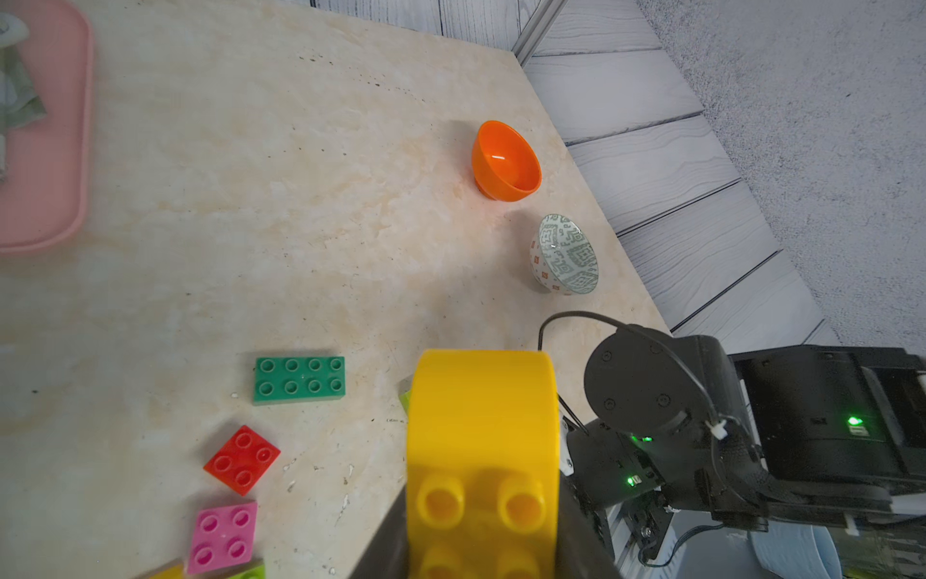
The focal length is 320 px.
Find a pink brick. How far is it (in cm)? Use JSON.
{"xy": [223, 536], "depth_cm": 19.9}
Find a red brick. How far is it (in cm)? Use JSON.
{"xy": [241, 460], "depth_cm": 21.7}
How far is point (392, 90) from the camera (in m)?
0.431
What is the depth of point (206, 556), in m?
0.193
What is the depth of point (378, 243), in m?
0.344
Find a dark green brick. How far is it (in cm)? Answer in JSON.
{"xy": [300, 380], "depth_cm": 24.8}
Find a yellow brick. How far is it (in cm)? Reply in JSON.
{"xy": [480, 450], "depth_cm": 6.8}
